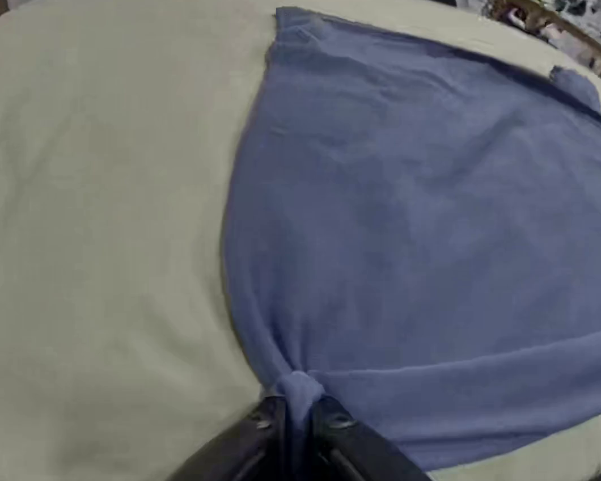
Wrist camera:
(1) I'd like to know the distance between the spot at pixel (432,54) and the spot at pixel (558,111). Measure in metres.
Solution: 0.193 metres.
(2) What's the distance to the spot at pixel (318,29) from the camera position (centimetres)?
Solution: 30.4 centimetres.
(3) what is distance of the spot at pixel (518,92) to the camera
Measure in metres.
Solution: 0.316 metres.
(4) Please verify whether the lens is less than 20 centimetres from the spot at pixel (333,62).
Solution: No.
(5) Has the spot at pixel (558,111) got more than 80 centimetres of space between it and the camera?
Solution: No.
